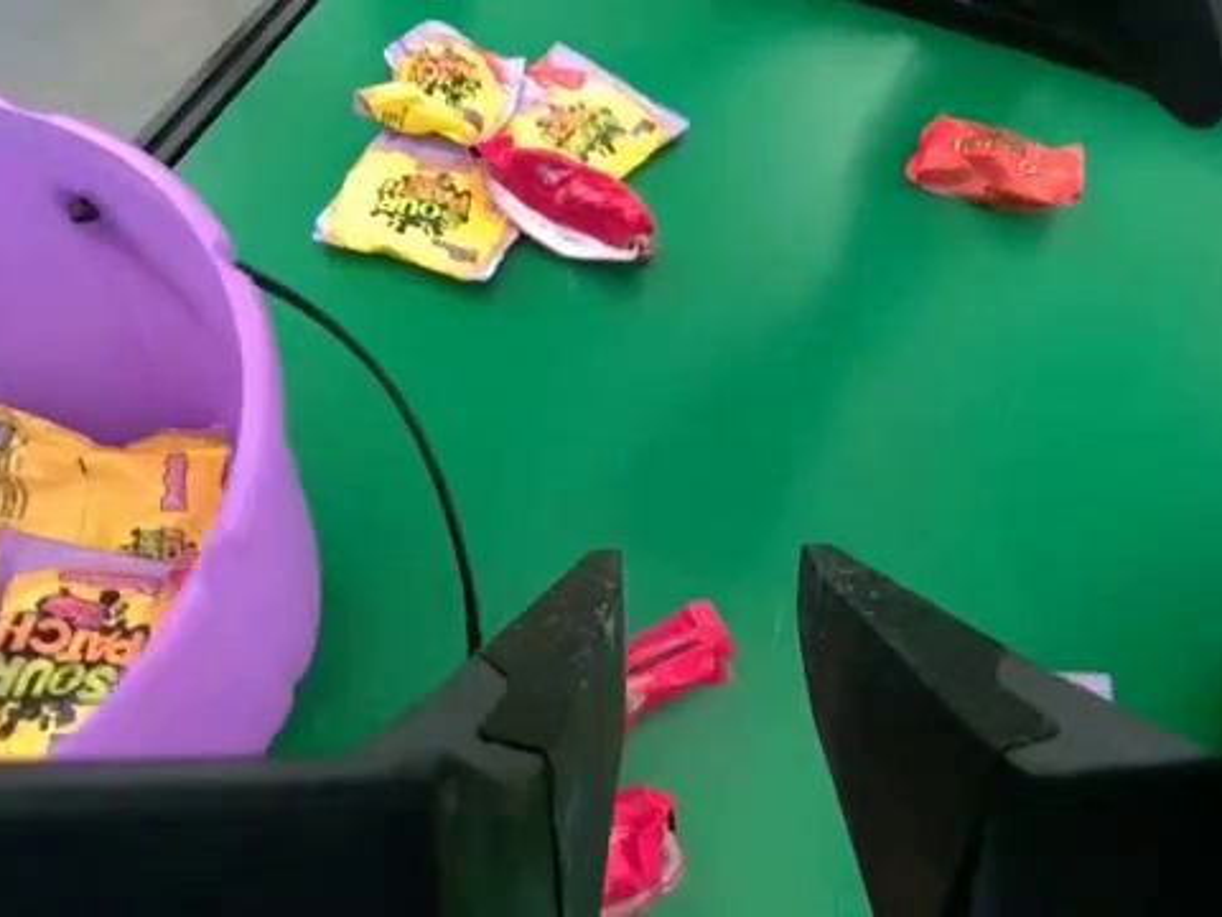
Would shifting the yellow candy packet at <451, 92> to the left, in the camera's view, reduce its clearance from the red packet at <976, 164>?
No.
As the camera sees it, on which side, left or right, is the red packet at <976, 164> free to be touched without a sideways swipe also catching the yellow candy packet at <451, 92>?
Right.
